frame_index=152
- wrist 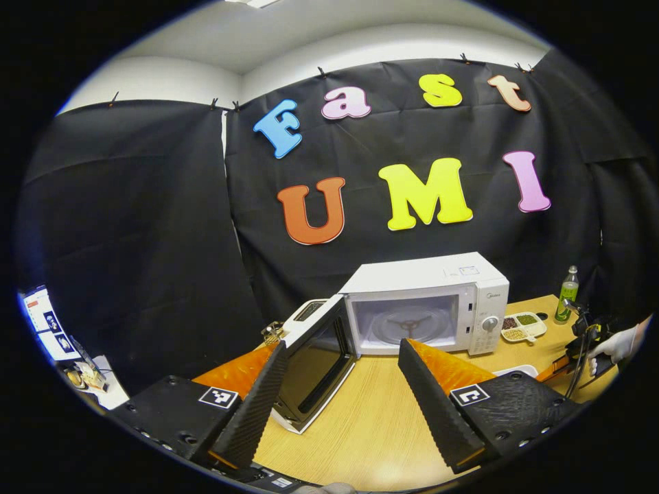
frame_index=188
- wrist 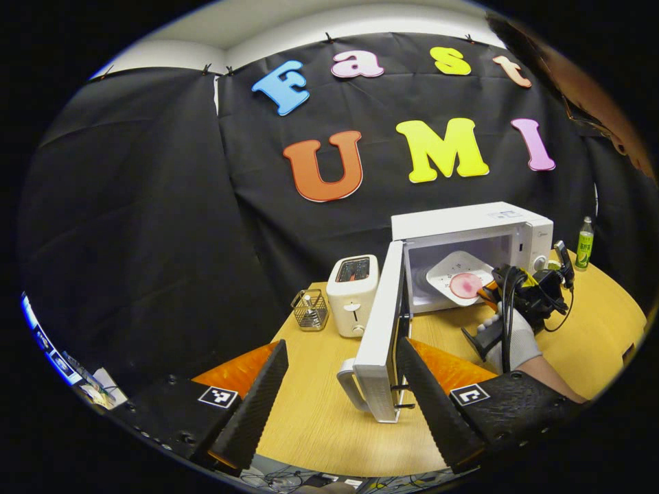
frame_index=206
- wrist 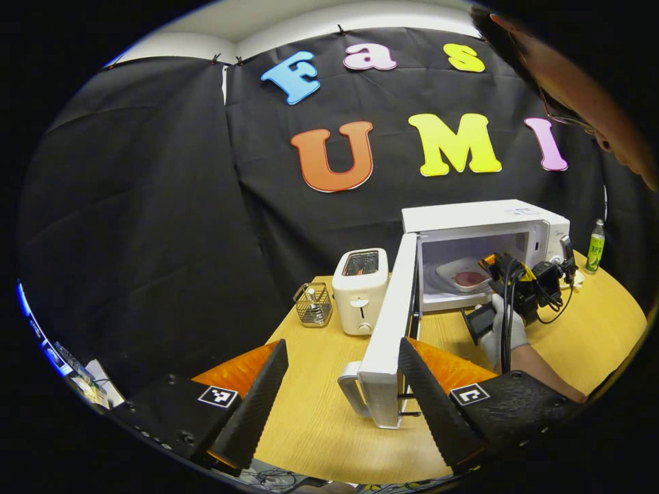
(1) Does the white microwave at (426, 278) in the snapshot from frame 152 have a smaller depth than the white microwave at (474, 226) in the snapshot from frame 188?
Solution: no
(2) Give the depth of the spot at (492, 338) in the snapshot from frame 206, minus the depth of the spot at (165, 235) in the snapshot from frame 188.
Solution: -0.403 m
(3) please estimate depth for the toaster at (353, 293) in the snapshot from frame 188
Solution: 0.438 m
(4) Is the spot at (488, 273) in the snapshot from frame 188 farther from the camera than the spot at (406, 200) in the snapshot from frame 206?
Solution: no
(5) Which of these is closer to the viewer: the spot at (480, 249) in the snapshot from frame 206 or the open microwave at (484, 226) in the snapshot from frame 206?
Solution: the open microwave at (484, 226) in the snapshot from frame 206
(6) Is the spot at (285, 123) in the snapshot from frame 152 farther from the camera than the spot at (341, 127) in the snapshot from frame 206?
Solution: yes
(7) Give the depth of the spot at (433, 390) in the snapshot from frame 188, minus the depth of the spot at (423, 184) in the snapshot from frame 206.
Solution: -0.625 m
